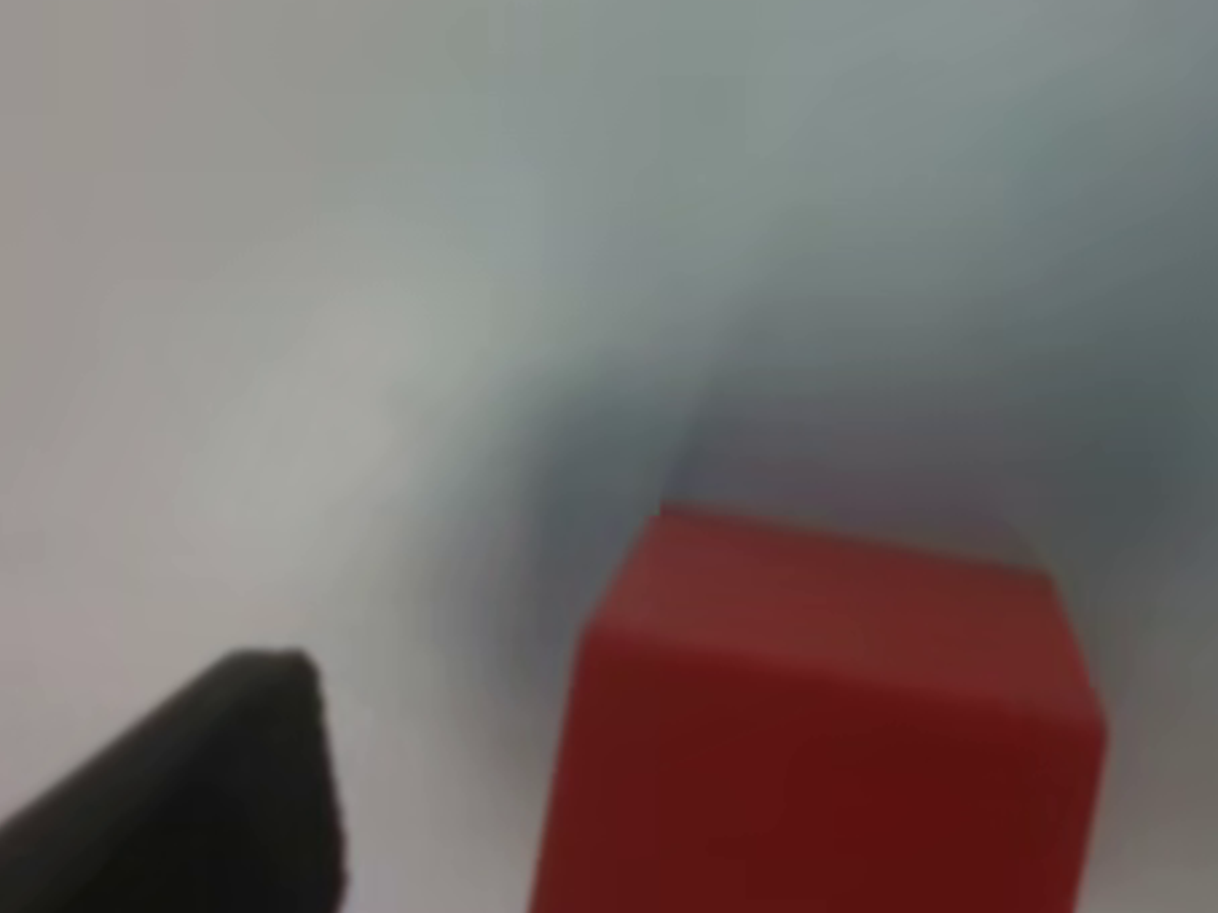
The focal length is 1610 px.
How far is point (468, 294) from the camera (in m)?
0.17
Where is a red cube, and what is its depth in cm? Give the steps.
Location: (835, 742)
Opposite edges: (568, 719), (1091, 811)
Apparent size = √((1091 - 568)² + (811 - 719)²) = 531 px
True size ≈ 4.1 cm
Distance from the camera = focal length · true size / apparent size = 1610 · 4.1 / 531 = 12.4 cm
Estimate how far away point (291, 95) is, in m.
0.17
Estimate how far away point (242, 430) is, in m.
0.17
